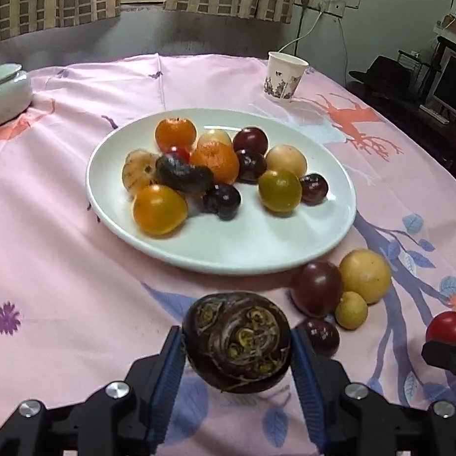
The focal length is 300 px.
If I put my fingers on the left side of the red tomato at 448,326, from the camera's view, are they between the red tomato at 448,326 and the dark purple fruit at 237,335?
yes

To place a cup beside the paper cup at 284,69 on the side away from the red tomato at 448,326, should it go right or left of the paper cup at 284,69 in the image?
left

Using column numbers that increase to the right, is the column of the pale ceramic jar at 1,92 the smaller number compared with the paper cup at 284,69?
yes

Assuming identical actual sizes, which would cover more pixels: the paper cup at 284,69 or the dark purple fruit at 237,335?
the dark purple fruit

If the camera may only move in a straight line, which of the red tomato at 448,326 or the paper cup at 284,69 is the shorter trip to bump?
the red tomato

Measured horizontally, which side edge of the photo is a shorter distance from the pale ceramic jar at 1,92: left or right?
left

